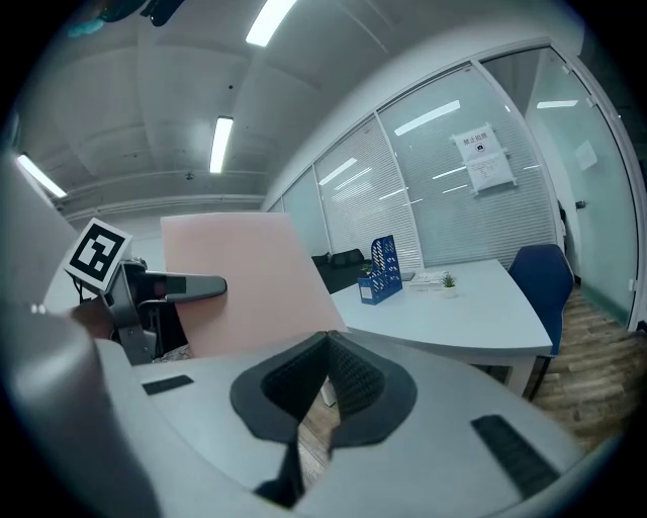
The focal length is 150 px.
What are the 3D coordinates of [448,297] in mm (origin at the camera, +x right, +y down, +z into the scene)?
(478, 161, 498)

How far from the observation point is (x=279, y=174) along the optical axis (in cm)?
275.5

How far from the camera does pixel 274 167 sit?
287.6 centimetres

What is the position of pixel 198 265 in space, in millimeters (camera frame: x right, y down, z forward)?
(-167, 11, 165)

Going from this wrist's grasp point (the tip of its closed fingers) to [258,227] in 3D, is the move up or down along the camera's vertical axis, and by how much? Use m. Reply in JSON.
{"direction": "up", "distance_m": 0.105}

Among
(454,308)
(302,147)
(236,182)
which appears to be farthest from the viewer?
(236,182)

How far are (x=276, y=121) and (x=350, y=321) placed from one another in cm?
344.8

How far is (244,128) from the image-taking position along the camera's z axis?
7.173ft

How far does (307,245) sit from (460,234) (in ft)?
6.489

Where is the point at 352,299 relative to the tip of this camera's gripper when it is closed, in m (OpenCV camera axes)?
(0.149, 0.184, 0.715)

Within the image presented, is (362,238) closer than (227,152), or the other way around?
(362,238)

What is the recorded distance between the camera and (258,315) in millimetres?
194

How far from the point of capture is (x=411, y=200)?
116.3cm

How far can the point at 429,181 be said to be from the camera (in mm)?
1025

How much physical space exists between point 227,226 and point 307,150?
2423mm

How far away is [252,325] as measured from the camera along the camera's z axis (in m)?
0.183

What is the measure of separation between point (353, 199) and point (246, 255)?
1.602m

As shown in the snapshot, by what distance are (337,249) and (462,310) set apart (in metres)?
1.600

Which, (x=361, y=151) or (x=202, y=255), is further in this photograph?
(x=361, y=151)

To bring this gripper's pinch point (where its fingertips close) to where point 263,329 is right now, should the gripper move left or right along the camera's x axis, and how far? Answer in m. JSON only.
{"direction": "left", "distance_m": 0.080}

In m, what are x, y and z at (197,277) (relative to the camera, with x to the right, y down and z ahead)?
(-0.150, 0.024, 0.146)

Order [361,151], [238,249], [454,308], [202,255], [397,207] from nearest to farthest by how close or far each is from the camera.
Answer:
[202,255] → [238,249] → [454,308] → [397,207] → [361,151]

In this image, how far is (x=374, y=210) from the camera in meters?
1.454

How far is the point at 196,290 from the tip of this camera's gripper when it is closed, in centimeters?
14.6

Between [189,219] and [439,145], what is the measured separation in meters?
1.549

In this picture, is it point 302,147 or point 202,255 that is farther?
point 302,147

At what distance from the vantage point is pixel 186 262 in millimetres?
155
